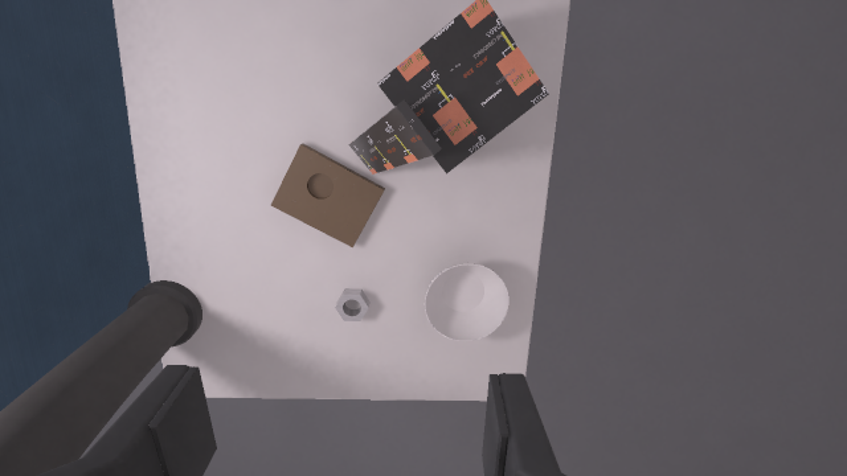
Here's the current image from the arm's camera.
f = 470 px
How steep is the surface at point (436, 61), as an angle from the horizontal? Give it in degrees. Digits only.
0
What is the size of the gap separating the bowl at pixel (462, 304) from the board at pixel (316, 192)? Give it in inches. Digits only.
4.3
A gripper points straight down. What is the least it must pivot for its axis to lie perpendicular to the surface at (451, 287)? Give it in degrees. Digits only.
1
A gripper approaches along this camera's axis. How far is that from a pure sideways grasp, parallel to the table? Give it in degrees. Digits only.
73
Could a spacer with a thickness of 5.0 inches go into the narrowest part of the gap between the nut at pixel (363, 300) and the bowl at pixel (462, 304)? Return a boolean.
false
